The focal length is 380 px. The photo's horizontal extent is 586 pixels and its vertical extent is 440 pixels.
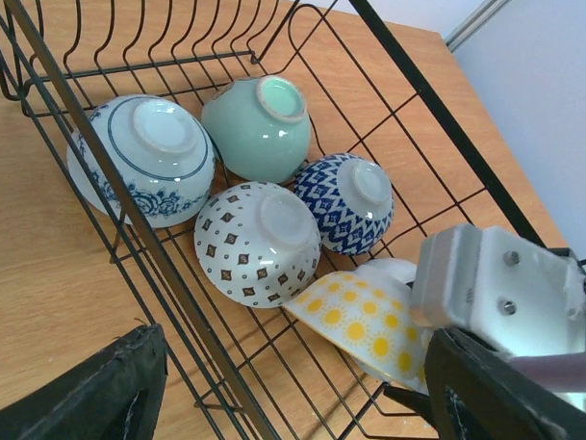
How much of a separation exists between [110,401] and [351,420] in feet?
1.073

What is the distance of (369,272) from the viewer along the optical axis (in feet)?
0.862

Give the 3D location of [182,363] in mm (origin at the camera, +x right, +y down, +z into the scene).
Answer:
(-86, 111, 294)

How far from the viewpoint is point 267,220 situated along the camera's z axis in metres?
0.295

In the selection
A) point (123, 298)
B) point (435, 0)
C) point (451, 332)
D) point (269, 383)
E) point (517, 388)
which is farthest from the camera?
point (435, 0)

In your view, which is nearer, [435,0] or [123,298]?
[123,298]

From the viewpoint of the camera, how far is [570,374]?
113 millimetres

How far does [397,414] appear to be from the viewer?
37.0cm

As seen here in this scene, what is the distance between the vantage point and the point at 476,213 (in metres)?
0.603

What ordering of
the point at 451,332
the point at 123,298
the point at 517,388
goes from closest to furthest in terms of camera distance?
1. the point at 517,388
2. the point at 451,332
3. the point at 123,298

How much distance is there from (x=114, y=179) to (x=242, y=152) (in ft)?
0.613

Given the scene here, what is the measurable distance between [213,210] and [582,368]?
25.7 cm

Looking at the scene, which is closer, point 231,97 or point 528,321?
point 528,321

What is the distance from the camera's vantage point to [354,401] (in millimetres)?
356

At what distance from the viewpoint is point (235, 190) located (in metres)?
0.320

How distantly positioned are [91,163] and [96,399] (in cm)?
24.5

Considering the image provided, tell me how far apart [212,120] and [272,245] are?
5.71 inches

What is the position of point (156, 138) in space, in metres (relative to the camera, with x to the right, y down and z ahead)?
(-0.101, -0.060, 0.276)

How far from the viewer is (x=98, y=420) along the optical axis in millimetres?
66

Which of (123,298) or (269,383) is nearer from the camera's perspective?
(123,298)

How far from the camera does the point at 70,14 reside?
0.368 metres

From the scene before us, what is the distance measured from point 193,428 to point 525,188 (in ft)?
2.409

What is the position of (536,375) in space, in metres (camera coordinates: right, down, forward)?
(0.079, 0.050, 0.121)
